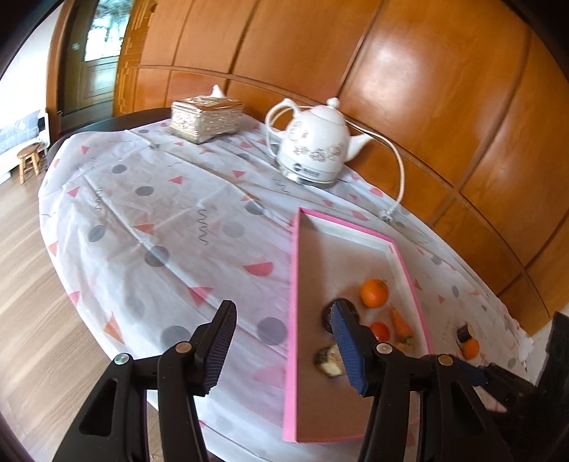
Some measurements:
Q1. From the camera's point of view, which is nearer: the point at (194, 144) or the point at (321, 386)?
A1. the point at (321, 386)

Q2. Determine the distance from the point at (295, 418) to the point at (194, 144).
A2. 53.1 cm

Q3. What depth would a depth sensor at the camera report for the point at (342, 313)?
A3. 10.2 cm

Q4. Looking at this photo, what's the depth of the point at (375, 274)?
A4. 31.8 cm

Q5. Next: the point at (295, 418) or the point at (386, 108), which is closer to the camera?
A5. the point at (295, 418)

